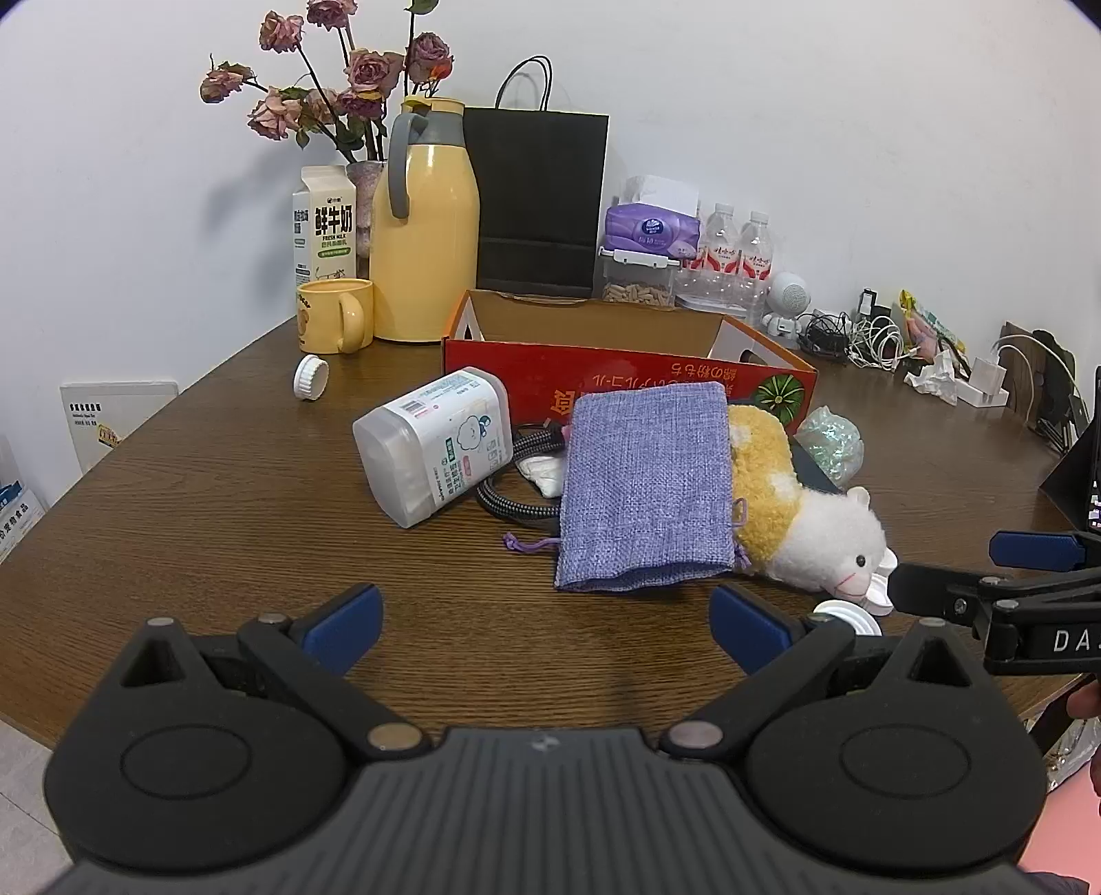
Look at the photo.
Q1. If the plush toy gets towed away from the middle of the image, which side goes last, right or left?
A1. left

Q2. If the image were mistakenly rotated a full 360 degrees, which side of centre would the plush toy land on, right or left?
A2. right

